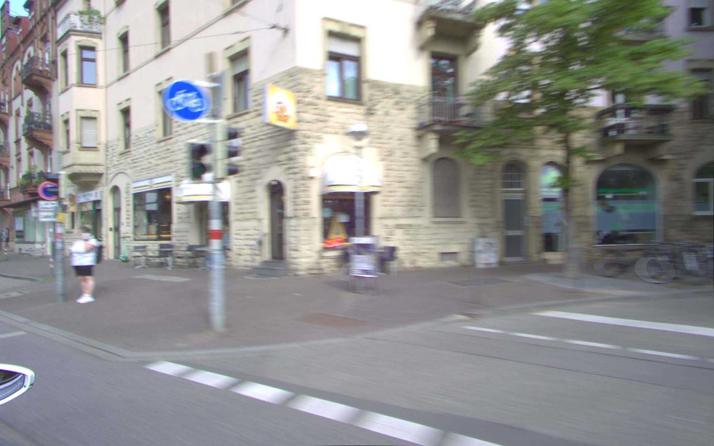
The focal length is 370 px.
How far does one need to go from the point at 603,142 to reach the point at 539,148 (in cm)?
268

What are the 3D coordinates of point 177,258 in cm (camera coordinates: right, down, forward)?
(-715, 110, 1451)

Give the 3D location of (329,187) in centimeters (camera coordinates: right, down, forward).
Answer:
(-79, -115, 1032)

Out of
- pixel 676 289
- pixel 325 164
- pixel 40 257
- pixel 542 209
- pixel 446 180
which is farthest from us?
pixel 40 257

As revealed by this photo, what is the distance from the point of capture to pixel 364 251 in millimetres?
8180

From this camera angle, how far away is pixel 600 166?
1396 centimetres

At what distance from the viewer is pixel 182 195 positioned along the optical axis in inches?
490

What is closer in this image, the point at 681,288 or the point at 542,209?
the point at 681,288

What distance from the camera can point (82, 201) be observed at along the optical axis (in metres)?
20.5

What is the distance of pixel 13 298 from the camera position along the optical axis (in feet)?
29.5

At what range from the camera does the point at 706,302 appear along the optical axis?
23.8ft

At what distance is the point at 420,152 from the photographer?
12174 mm

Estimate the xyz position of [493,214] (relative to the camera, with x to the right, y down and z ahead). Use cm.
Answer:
(487, -52, 1305)

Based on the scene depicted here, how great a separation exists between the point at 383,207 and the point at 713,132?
13549 millimetres

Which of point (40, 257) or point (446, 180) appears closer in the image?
point (446, 180)

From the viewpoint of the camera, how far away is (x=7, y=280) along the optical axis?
12723 millimetres

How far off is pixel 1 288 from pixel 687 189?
24035mm

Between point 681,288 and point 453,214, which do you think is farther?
point 453,214

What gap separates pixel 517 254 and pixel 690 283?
5199 mm

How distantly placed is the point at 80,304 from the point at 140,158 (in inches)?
424

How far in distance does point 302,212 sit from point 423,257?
4302 mm

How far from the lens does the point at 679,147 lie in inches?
562

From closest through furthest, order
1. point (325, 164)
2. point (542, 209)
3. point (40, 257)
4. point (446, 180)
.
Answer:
point (325, 164) < point (446, 180) < point (542, 209) < point (40, 257)
